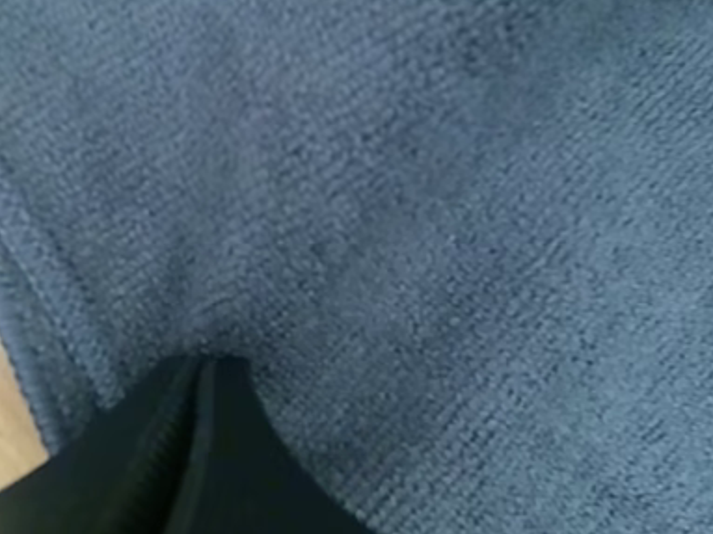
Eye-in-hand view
does the spot at column 633, row 175 sit further than 30 cm away from the lens
Answer:
no
What's the camera depth reading for the spot at column 255, row 229?
Answer:
12.9 cm
How far into the scene is the spot at column 369, row 23, counting from the camera?
Answer:
12.9 cm
How far is the spot at column 617, row 499 from the spot at column 633, row 175?
Answer:
6.2 cm
what is distance of the spot at column 617, row 499 to the camera
Answer:
14.6 cm
Estimate how far from the lens the spot at column 511, row 149 is.
Answer:
14.4 cm
Can you see whether the spot at column 86, row 90 or the spot at column 146, row 477 is farther from the camera?
Answer:
the spot at column 86, row 90
